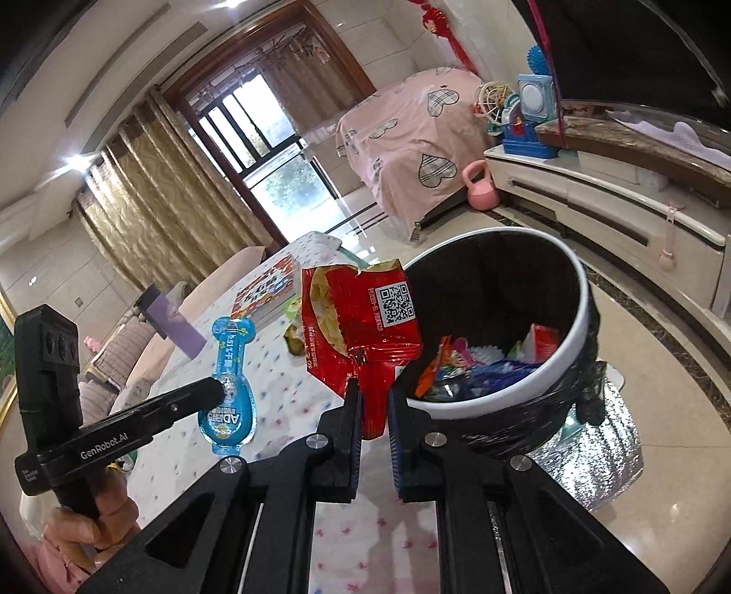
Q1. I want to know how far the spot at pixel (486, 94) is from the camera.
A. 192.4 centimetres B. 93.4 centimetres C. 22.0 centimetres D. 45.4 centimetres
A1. B.

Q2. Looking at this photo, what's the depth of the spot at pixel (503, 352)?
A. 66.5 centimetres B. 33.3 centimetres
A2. B.

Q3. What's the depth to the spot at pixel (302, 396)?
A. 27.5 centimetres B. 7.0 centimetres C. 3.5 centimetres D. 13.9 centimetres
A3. A.

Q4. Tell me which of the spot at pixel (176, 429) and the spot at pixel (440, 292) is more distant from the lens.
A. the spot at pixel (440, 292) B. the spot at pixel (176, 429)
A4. B.

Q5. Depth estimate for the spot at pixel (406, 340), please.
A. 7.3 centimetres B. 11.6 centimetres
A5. B.

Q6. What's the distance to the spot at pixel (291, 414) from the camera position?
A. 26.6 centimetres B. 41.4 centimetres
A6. A.

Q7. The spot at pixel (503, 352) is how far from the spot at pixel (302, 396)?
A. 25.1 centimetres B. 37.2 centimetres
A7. A.

